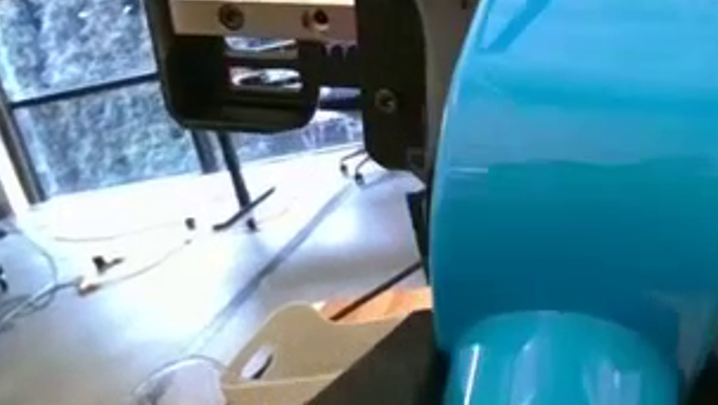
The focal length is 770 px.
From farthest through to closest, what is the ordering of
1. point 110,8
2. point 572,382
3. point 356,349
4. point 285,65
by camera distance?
point 110,8 → point 356,349 → point 285,65 → point 572,382

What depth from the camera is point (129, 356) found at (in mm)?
3225

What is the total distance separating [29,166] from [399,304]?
5161mm

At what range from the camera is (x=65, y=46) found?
515.1cm

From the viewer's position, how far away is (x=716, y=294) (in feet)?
0.25

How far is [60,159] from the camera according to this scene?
5.43 meters

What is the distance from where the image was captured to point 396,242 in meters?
3.69

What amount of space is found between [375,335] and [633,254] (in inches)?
22.91

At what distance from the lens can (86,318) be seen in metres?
3.81

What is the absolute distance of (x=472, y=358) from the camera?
0.08 meters

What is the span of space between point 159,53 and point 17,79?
5.58 metres

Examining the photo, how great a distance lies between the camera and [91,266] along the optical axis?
4438 mm

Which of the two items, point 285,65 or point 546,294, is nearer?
point 546,294

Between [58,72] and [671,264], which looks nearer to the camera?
[671,264]

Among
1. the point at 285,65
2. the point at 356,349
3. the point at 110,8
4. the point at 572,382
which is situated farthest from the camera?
the point at 110,8

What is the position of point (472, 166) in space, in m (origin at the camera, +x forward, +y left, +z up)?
(0.080, -0.012, 0.004)

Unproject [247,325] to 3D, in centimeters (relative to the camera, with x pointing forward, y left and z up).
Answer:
(319.6, 42.8, -49.5)

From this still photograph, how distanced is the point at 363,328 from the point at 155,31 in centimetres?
49.0

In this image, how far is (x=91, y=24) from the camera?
5065mm

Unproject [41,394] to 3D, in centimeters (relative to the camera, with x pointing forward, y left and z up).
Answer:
(310.5, 116.7, -72.3)

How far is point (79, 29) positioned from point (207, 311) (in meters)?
2.46

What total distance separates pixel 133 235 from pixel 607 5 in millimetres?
4942

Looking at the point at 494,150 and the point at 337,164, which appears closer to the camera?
the point at 494,150
